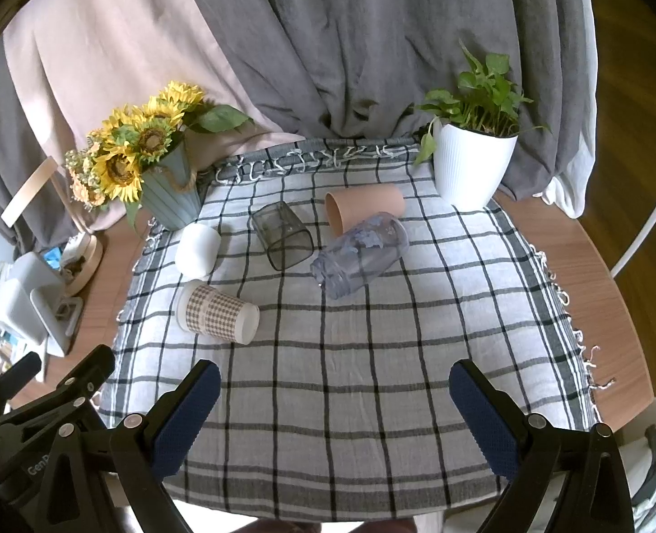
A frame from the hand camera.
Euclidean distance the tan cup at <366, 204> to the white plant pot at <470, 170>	17.5 cm
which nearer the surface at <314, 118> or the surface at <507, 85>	the surface at <507, 85>
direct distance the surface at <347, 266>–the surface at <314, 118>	34.3 cm
